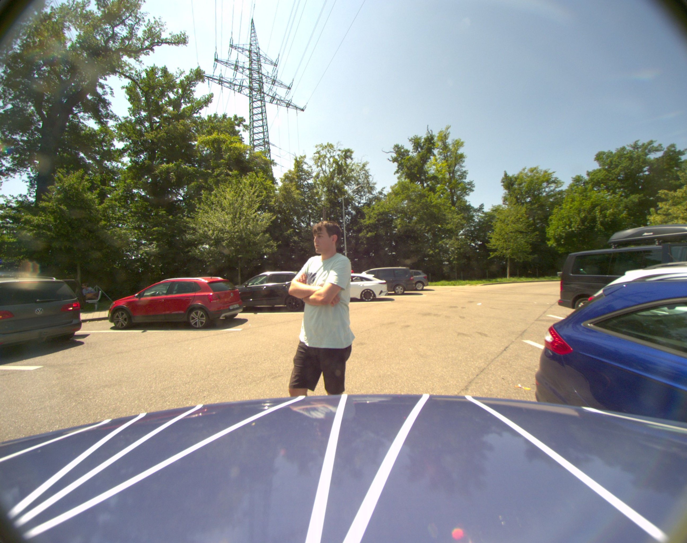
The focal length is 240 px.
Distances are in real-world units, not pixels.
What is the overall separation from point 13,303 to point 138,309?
2216 mm

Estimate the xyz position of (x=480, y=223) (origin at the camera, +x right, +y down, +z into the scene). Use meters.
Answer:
(19.87, -7.45, 35.31)

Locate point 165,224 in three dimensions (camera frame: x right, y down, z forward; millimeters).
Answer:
(-15297, -4193, 20542)

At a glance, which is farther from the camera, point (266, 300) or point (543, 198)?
point (543, 198)

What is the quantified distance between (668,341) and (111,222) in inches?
718

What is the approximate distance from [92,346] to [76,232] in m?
9.54

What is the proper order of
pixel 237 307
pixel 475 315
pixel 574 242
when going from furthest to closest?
pixel 574 242, pixel 475 315, pixel 237 307

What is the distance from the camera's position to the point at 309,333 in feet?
5.86

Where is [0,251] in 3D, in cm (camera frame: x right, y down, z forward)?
(-2176, -141, 1525)

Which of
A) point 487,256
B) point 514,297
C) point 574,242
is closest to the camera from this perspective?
point 514,297

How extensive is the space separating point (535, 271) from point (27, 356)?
160 ft

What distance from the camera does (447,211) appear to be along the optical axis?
97.9ft

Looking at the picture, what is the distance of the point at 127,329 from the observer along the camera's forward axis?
706 cm

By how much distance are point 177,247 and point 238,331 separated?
18064 mm

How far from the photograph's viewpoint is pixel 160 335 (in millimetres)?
6834

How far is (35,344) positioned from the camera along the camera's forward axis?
5.08m

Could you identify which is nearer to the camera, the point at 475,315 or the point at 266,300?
the point at 475,315

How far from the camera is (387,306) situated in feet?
35.8

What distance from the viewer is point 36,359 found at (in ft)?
16.9

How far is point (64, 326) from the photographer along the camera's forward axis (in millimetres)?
5577

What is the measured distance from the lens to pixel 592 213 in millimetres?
23820

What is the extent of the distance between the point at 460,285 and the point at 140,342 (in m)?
21.7

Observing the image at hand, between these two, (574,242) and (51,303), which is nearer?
(51,303)
